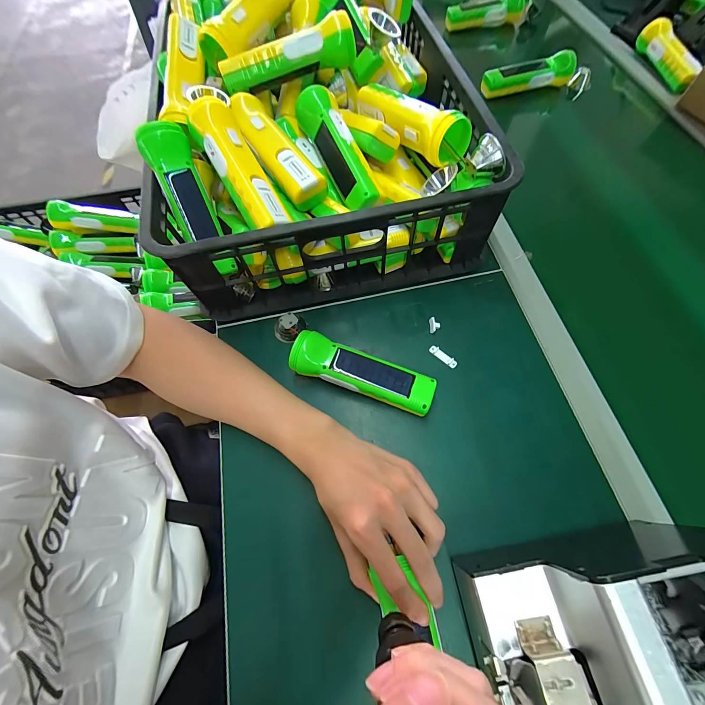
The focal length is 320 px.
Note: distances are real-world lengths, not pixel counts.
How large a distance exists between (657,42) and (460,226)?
73.2 cm

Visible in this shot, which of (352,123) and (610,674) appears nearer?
(610,674)

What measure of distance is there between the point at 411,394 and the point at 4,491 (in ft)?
1.09

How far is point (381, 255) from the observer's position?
38.9 cm

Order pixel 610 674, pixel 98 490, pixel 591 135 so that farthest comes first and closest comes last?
pixel 591 135 > pixel 98 490 > pixel 610 674

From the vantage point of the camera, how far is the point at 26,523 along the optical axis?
0.25 meters

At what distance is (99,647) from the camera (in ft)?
0.98

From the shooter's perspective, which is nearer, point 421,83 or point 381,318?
point 381,318

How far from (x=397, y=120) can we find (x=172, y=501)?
52.5cm

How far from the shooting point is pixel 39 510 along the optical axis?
261 millimetres

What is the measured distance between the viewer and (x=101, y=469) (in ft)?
1.03

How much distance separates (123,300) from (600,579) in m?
0.44

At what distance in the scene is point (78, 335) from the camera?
288 millimetres

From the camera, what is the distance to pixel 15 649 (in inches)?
8.67

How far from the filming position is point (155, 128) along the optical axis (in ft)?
1.11

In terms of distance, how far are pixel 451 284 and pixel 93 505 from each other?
1.526 feet

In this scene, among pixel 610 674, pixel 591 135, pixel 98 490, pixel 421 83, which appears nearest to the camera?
pixel 610 674

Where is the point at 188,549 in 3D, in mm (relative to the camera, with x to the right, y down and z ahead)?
(-185, 223, 374)

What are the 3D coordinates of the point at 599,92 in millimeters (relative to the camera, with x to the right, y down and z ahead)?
(828, -867, 1062)

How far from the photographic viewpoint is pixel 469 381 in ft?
1.26

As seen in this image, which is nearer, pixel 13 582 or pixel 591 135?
pixel 13 582

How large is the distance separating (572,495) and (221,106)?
549 millimetres

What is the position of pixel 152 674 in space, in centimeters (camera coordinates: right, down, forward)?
(-18.9, 30.6, 31.6)
